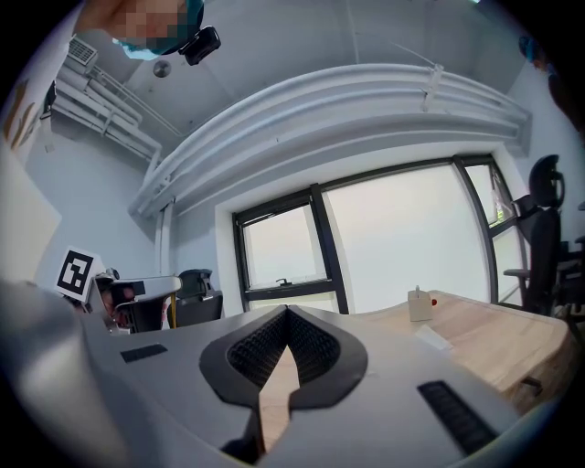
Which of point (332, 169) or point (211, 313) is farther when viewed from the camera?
point (332, 169)

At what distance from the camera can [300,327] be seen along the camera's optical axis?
0.280 feet

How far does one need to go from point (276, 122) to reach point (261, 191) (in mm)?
568

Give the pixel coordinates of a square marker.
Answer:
(75,271)

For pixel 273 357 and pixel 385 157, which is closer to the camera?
pixel 273 357

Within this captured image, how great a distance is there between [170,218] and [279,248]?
1226mm

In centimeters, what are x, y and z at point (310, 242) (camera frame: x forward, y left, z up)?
(117.6, -16.0, -4.9)

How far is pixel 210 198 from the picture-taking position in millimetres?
1208

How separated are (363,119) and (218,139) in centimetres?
104.1

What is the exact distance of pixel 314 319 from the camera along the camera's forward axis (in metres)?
0.08

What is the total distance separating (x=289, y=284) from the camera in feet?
3.79

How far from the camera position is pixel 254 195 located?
118.1 cm

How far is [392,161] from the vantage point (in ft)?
3.08

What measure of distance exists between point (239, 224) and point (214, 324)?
4.563 feet

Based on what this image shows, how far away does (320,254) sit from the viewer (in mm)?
1136

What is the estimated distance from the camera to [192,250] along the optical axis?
118.1cm

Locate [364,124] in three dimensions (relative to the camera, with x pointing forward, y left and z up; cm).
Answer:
(81.3, -55.6, 86.2)

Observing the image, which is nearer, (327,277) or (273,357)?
(273,357)
